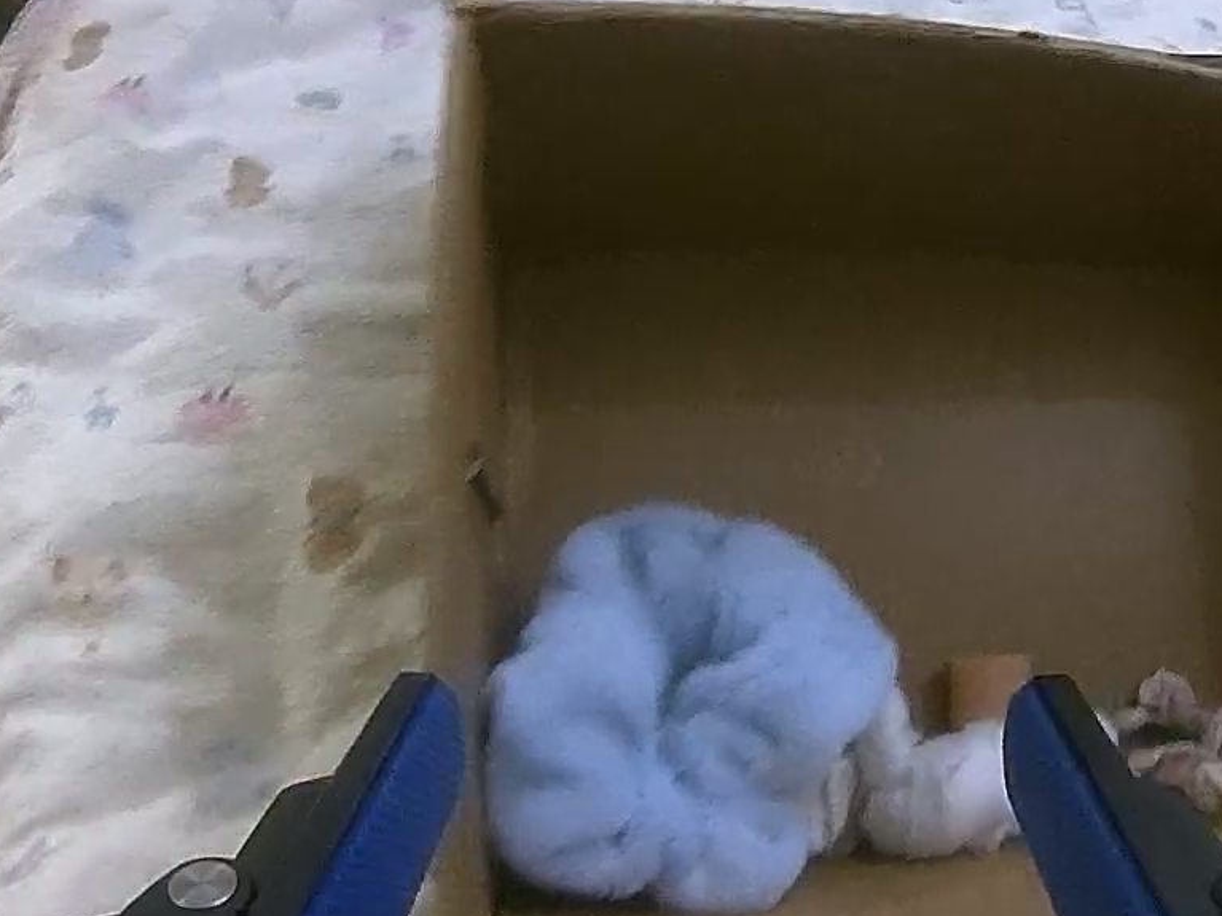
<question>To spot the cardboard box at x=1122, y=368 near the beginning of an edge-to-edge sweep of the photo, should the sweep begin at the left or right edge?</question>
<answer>right</answer>
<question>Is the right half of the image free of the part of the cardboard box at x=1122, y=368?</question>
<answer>no</answer>
